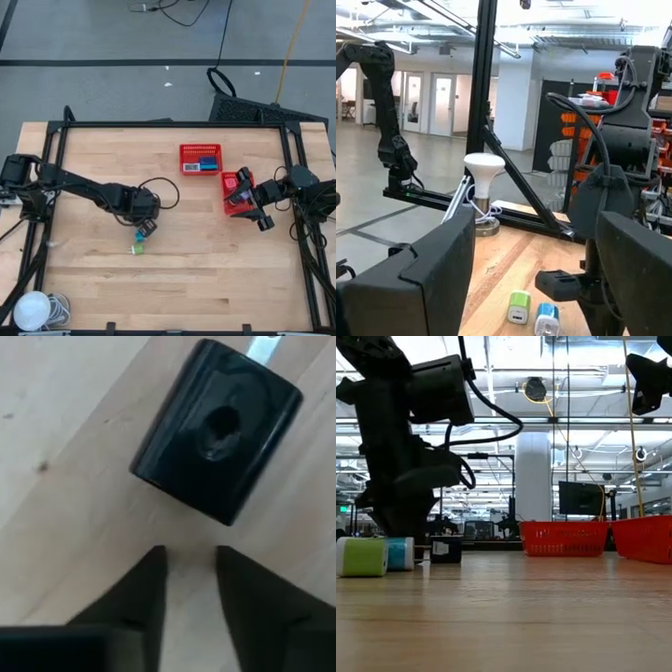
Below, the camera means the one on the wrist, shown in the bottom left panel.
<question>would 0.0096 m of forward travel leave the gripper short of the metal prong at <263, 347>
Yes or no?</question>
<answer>Yes.</answer>
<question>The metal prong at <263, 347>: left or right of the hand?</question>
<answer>My answer: right.</answer>
